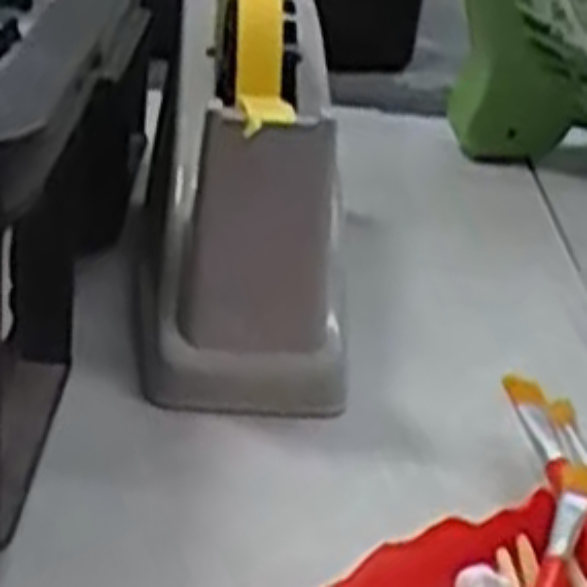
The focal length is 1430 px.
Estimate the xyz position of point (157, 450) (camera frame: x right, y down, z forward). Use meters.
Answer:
(-0.044, 0.050, 0.453)

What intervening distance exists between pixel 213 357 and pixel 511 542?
0.408ft

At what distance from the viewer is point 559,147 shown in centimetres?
78.5

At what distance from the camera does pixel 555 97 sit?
0.763 m

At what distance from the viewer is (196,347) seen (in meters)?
0.473

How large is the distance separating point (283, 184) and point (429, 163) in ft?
1.458

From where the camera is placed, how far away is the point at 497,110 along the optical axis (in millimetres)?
760

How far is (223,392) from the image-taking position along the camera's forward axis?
47.8 centimetres

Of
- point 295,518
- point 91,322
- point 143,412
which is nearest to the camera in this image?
point 295,518

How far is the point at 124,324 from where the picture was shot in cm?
52.6

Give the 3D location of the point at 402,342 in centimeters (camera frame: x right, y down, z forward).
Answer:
(4.3, 2.0, 56.3)

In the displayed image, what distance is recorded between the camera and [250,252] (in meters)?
0.465

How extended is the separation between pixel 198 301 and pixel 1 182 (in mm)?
149

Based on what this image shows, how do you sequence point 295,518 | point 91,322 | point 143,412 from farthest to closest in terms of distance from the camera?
point 91,322
point 143,412
point 295,518

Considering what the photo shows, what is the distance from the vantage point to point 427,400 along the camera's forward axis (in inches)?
20.21

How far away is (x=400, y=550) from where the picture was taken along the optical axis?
0.371 m

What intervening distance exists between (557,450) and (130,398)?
0.471 ft

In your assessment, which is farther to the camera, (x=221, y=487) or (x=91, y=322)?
(x=91, y=322)

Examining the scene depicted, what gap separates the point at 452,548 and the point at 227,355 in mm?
122

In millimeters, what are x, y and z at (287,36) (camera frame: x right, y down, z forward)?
(-3, -95, 541)

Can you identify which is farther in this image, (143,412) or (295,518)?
(143,412)

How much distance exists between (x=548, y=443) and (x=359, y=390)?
98mm
